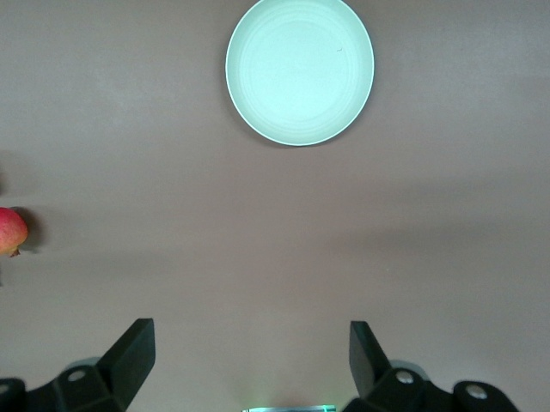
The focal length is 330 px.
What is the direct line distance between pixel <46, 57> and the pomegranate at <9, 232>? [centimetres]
28.8 cm.
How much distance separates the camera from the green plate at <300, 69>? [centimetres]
51.9 cm.
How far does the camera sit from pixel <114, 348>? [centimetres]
12.3 cm.
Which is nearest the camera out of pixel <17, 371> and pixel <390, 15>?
Pixel <390, 15>.
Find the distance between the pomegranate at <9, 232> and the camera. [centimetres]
54.0 cm.
